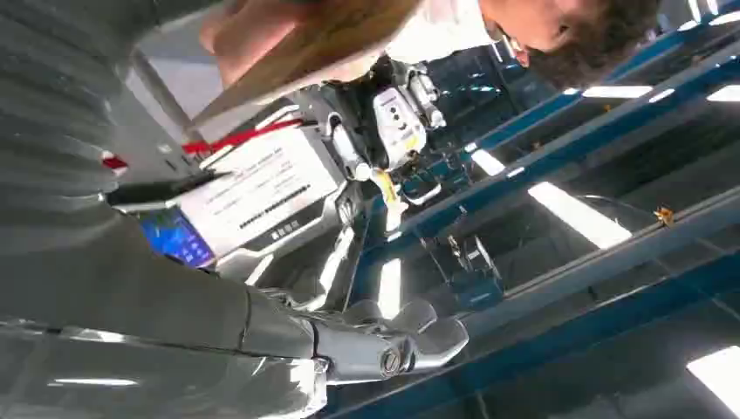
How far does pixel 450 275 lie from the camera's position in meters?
2.25

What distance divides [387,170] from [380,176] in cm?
5.6

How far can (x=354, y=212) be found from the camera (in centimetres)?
561.3

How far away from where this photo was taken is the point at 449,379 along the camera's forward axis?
213.7 cm

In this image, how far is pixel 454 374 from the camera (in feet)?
6.98

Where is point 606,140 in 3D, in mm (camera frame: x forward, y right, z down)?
(4112, 2597, -782)

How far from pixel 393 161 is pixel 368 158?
139 millimetres

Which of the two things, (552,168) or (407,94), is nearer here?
(407,94)

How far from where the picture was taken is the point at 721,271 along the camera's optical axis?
1.89 metres

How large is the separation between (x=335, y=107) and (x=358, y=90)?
19.4 centimetres

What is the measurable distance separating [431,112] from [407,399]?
5.525 feet

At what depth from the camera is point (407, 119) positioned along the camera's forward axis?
2.06m

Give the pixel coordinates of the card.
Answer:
(324,39)

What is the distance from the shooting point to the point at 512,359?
6.835 feet

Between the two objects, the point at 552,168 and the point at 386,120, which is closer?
the point at 386,120

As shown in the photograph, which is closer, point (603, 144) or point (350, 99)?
point (350, 99)

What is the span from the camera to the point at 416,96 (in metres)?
2.21

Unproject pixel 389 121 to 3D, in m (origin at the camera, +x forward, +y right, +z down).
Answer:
(2.027, 0.104, -0.485)
